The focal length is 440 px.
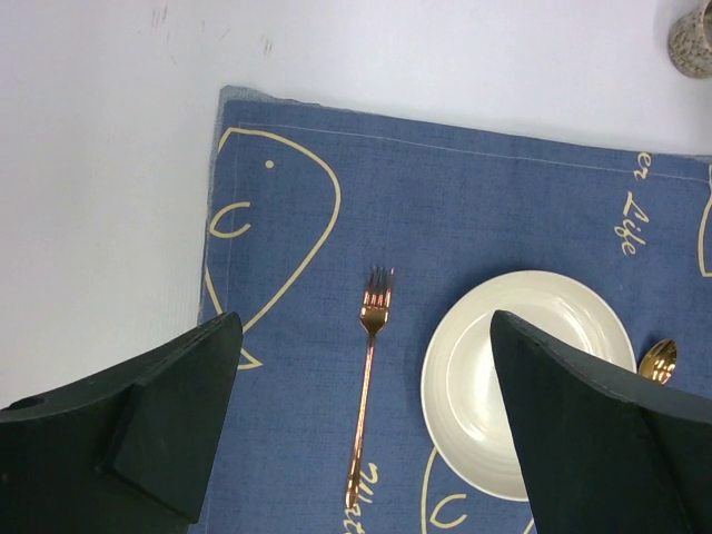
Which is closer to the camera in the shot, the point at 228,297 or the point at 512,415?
the point at 512,415

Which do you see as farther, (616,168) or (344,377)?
(616,168)

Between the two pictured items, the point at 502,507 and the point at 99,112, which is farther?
the point at 502,507

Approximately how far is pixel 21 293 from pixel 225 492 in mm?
234

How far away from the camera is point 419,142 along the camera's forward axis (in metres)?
0.384

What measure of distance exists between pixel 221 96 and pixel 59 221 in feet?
0.556

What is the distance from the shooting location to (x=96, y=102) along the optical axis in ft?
1.171

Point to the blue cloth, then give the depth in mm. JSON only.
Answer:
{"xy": [467, 200], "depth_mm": 392}

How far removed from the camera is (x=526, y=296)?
38.5cm

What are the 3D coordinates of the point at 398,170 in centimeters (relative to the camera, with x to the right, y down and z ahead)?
(3.3, -8.5, 38.3)

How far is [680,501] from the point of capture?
0.062 meters

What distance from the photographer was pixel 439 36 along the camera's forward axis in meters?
0.392

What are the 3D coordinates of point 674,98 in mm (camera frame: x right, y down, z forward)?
(306, -166, 420)

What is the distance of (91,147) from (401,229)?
268mm

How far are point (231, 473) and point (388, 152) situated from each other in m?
0.305

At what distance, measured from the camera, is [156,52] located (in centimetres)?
36.3

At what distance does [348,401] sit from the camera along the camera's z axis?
1.238 ft

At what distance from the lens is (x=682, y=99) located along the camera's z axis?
0.421 metres
